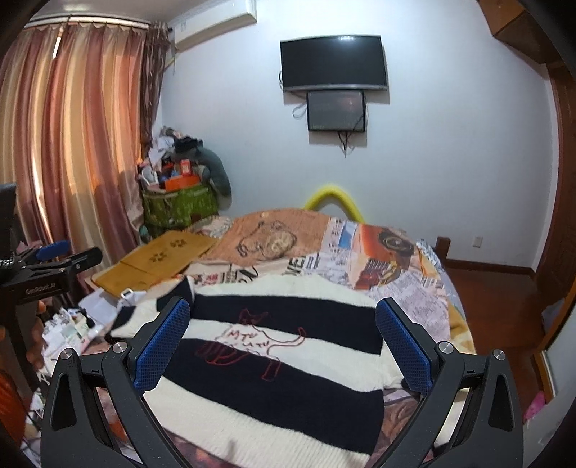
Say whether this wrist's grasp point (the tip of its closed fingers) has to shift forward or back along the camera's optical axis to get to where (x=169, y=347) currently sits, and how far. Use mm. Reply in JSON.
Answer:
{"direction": "back", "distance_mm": 42}

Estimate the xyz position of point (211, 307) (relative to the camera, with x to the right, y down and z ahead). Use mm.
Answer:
(-155, 152, 462)

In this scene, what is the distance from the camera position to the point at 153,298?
488mm

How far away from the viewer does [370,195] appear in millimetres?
1516

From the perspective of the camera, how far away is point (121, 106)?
133.6 cm

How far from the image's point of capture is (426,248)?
734 mm

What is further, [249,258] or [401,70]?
[401,70]

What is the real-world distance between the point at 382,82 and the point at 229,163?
4.573ft

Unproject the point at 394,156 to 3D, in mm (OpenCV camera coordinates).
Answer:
(795, -579, 1338)

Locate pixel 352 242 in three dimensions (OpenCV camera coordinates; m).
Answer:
(0.263, 0.014, 0.794)

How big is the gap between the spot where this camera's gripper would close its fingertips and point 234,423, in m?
0.179

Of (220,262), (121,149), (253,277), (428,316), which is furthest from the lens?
(121,149)

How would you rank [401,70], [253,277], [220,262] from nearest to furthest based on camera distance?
[253,277] → [220,262] → [401,70]

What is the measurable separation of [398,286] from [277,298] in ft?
0.892

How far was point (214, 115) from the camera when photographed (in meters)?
1.676

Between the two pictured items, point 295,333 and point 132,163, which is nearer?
point 295,333

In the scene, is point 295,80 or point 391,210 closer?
point 295,80

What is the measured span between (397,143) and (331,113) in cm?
50.8

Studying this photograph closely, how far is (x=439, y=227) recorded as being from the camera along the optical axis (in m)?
1.393

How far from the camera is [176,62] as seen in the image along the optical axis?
1.555 metres

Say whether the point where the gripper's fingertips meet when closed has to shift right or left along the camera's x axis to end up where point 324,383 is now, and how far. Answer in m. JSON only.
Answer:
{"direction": "right", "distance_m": 0.055}

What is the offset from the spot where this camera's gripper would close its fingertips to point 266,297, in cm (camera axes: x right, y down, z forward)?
(-3.2, 9.1, 34.3)

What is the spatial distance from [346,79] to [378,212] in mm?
994

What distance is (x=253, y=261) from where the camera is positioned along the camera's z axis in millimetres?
765

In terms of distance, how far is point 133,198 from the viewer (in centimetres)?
166.0

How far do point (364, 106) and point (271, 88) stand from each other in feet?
2.367

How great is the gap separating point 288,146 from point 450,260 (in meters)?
1.606
